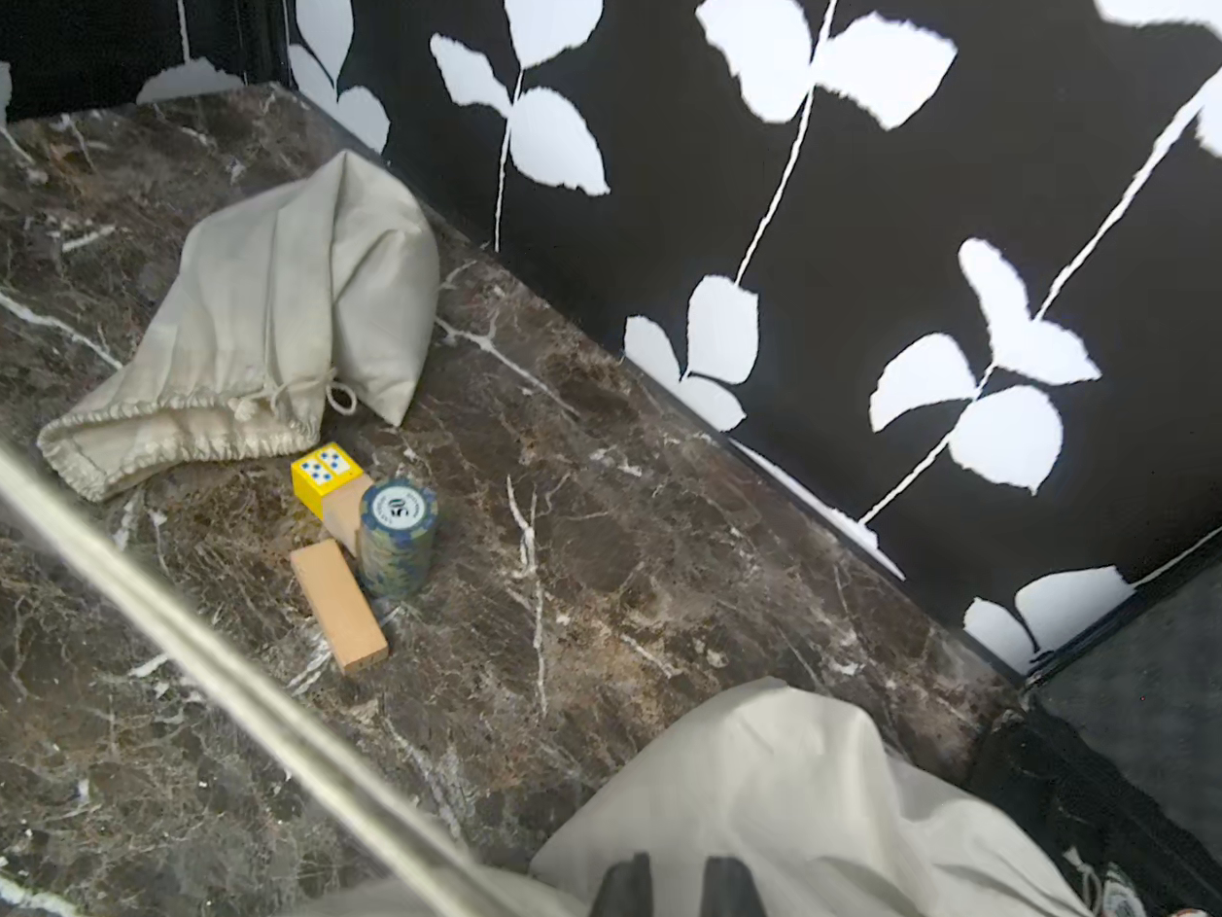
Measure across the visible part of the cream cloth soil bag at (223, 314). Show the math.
Actual size ≈ 14.9 cm
Opposite edges: (187, 238), (288, 452)
Apparent size = √((288 - 187)² + (452 - 238)²) = 237 px
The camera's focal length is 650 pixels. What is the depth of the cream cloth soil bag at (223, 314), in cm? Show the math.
Distance from the camera = focal length × actual size / apparent size = 650 × 14.9 / 237 = 40.9 cm
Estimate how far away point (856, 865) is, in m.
0.324
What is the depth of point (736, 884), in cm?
8.5
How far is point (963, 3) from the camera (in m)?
0.372
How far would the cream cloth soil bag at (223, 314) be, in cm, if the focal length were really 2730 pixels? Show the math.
Distance from the camera = focal length × actual size / apparent size = 2730 × 14.9 / 237 = 171.6 cm
